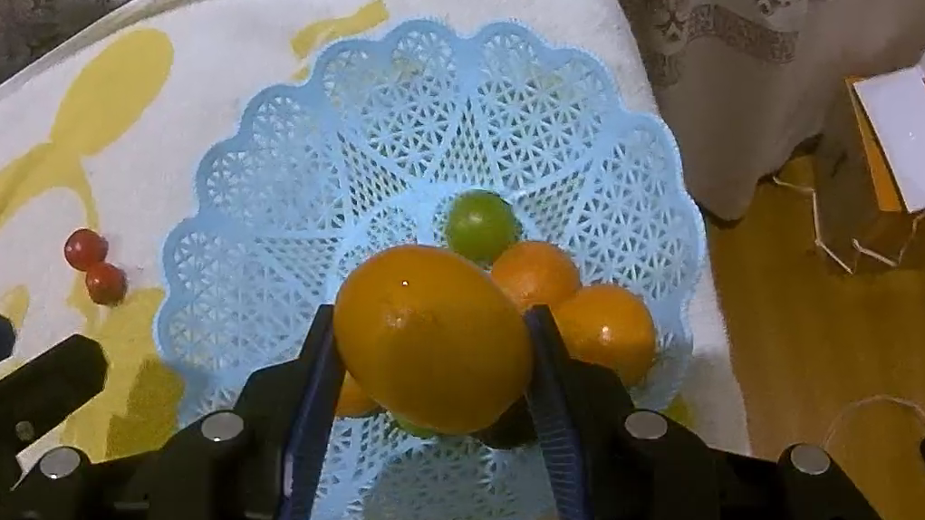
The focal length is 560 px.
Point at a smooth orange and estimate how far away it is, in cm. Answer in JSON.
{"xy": [427, 331], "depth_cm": 10.0}
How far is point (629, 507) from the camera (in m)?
0.06
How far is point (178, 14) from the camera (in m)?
0.44
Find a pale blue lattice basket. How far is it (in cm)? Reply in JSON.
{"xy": [351, 163], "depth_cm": 27.0}
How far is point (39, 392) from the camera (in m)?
0.11
